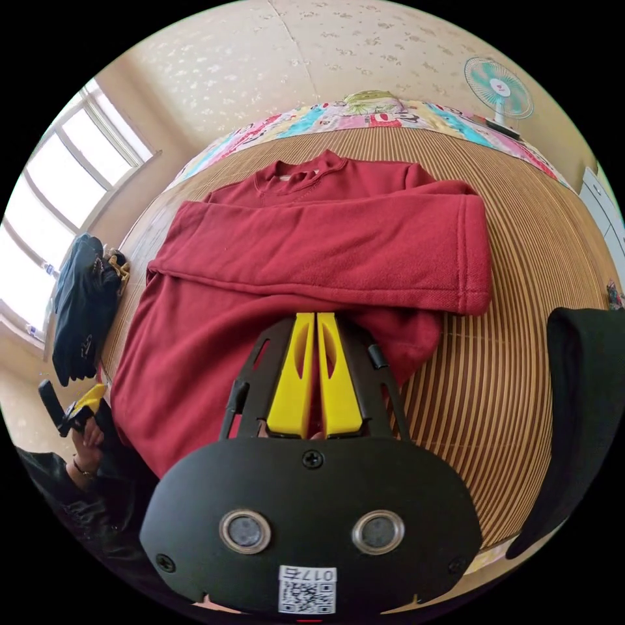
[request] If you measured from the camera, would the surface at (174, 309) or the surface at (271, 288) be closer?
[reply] the surface at (271, 288)
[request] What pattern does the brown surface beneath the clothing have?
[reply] Striped
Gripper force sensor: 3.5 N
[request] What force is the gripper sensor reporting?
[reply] It reads 3.5 N.
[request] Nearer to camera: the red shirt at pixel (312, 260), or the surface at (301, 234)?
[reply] the red shirt at pixel (312, 260)
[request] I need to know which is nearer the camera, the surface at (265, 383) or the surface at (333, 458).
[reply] the surface at (333, 458)
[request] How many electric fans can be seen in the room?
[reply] There is one electric fan.
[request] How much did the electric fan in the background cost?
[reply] Can't tell from the photo.
